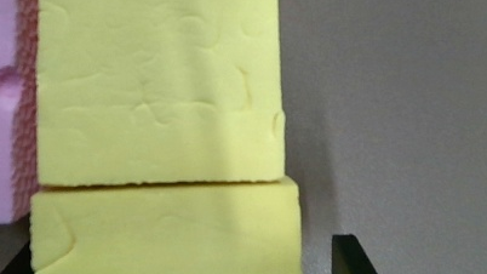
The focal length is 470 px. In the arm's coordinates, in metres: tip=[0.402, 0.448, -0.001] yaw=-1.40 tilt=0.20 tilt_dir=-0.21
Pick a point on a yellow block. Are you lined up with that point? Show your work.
Yellow block: pixel (156, 273)
Where the gripper would land: (194, 243)
Gap right in the image ≈ -0.011 m
Gap up in the image ≈ 0.009 m (measured in the arm's xy plane; from this camera angle, the point appears below the landing spot)
Image right, in the arm's axes = (cos(yaw), sin(yaw)) = (cos(-1.40), sin(-1.40)) = (0.170, -0.985)
Image up, in the arm's axes = (-sin(yaw), cos(yaw)) = (0.985, 0.170)
Move = gap right × image right + gap up × image up = -0.011 × (0.170, -0.985) + 0.009 × (0.985, 0.170) = (0.007, 0.012) m
Target = tip + move = (0.402, 0.448) + (0.007, 0.012) = (0.409, 0.460) m
Length of the move = √(0.007² + 0.012²) = 0.014 m
Lined up (within 0.02 m)? 0.014 < 0.02, so yes
